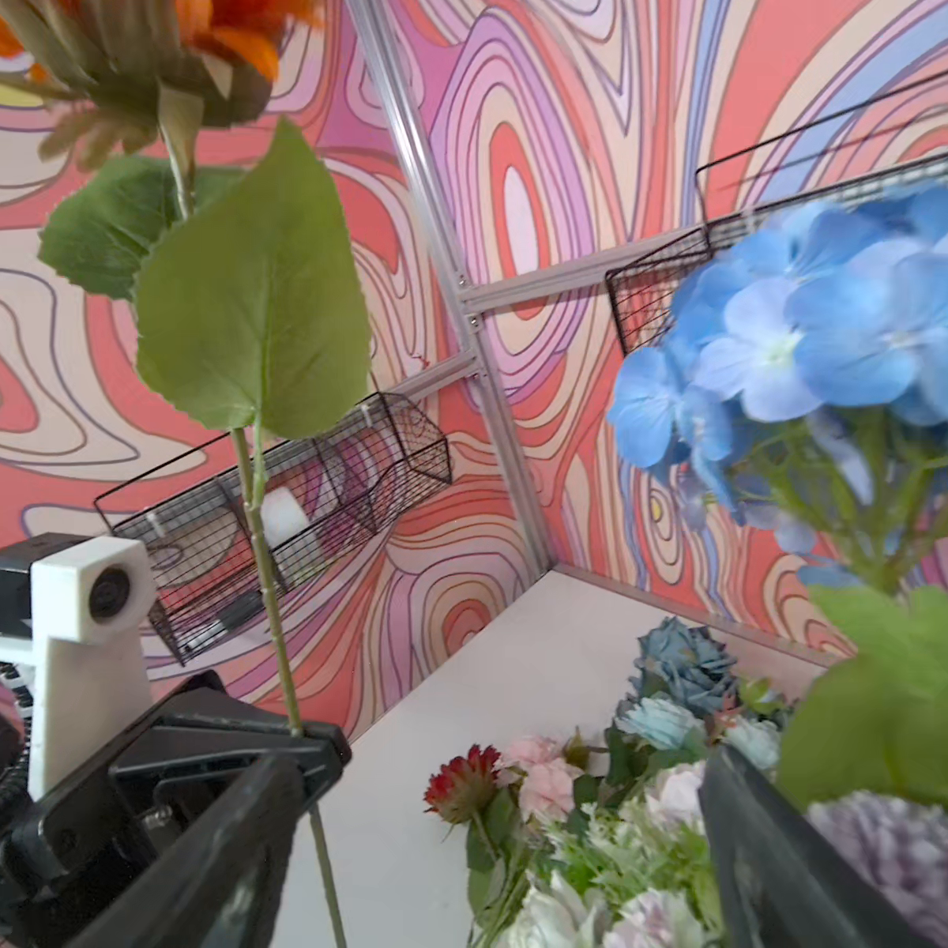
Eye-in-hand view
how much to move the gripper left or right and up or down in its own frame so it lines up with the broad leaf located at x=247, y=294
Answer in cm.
You'd move 6.9 cm left and 6.2 cm up.

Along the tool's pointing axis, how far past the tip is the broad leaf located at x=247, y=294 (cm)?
Looks like 9.5 cm.

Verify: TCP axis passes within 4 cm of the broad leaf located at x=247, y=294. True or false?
false

